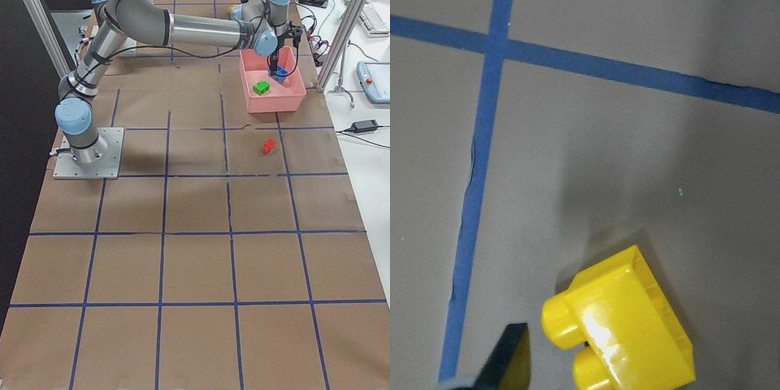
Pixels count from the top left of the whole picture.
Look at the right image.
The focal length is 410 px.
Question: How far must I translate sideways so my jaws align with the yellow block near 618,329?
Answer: 1.5 centimeters to the left

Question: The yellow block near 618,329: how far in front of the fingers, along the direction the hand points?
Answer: 1.1 centimeters

